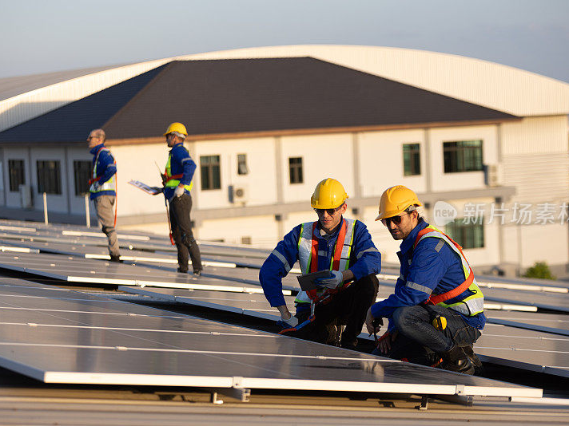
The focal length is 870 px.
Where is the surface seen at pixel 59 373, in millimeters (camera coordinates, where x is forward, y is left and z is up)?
(3984, 1031, -738)

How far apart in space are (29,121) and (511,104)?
81.6 feet

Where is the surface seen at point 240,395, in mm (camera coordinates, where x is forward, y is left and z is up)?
(4744, 242, -998)

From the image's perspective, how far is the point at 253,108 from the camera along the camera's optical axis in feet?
128

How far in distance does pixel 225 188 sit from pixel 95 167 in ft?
82.2

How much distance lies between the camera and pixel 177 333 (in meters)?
6.05

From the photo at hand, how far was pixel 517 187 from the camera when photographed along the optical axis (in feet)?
149

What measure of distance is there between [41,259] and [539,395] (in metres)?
8.27

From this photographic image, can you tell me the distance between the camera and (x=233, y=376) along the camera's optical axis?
14.7 ft

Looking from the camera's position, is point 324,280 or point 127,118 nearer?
point 324,280

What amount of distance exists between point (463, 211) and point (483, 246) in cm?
217

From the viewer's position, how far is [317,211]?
715cm

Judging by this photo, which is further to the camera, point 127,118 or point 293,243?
point 127,118

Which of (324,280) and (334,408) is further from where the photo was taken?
(324,280)

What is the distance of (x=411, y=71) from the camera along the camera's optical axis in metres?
46.1

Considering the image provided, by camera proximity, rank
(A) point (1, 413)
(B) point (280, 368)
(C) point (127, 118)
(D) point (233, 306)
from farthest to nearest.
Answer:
(C) point (127, 118) > (D) point (233, 306) > (B) point (280, 368) > (A) point (1, 413)

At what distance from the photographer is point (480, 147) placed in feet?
141

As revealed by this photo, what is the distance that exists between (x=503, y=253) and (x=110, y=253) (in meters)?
33.4

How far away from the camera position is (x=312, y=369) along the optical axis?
5089 millimetres

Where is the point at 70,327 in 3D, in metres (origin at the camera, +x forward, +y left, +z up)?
(5.61, 1.38, -0.74)

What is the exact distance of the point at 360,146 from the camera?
4044 cm

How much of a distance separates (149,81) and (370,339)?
3329 cm

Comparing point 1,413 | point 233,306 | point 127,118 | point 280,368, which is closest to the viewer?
point 1,413
